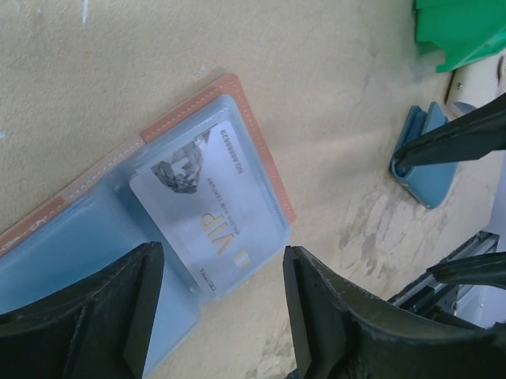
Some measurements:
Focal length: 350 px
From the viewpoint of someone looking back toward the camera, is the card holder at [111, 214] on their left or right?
Right.
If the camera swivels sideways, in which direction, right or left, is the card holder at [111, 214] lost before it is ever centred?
Right.
